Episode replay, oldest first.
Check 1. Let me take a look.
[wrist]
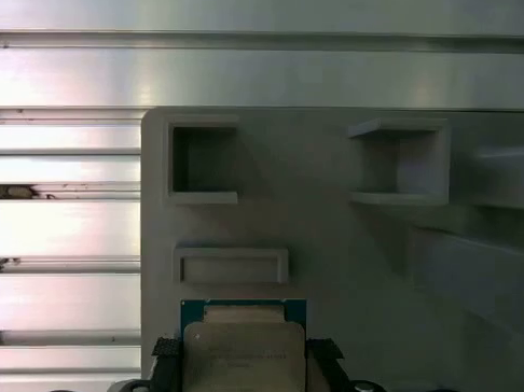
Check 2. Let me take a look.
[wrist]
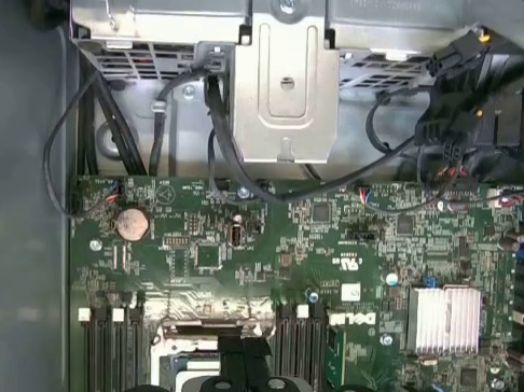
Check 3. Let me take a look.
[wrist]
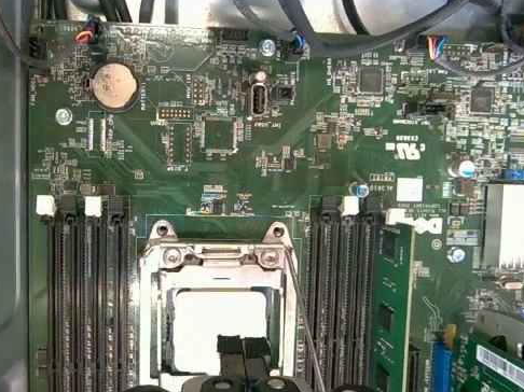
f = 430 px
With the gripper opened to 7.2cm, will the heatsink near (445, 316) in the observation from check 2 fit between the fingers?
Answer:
yes
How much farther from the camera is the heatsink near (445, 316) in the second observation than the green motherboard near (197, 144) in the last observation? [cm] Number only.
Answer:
7.8
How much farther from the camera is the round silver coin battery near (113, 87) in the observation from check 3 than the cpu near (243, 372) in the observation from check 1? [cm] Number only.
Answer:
5.3
